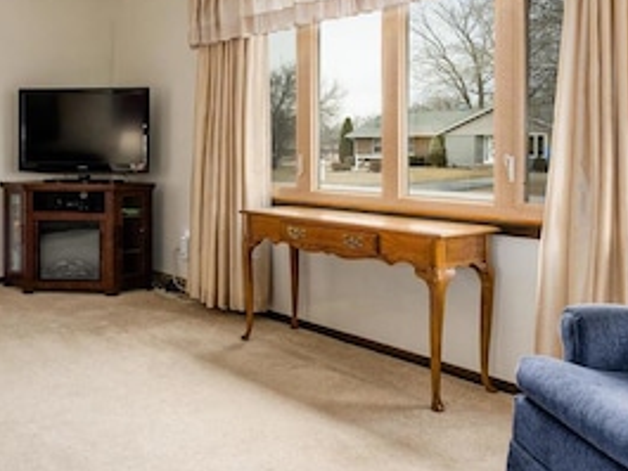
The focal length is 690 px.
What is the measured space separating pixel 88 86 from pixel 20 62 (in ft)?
2.08

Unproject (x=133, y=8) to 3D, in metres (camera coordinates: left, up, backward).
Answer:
(1.48, 1.87, -5.34)

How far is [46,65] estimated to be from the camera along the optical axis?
5.18 metres

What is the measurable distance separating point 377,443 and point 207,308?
214 centimetres

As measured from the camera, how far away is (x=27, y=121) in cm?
491

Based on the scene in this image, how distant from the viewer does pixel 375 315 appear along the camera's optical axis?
3.90 meters

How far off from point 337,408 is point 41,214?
9.34 ft

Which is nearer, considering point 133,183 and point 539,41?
point 539,41

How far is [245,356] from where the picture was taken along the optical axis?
3731mm

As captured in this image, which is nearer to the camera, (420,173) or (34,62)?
(420,173)

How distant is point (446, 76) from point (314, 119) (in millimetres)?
931

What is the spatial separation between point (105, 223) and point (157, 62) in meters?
1.33

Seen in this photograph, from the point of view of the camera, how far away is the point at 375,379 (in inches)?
136

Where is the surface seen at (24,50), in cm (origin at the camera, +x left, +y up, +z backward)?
(230, 147, -504)

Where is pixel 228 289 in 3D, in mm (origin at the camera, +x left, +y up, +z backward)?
(578, -335, -4495)

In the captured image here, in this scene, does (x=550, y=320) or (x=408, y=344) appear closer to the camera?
(x=550, y=320)

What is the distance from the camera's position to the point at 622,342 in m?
2.36

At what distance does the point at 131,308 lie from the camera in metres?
4.57

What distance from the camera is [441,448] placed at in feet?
9.09

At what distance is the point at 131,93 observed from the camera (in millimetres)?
5003

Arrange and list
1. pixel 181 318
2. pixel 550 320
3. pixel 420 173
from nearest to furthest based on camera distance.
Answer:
pixel 550 320, pixel 420 173, pixel 181 318

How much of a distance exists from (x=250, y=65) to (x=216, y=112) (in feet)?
1.40

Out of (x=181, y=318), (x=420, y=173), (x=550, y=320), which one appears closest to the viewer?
(x=550, y=320)
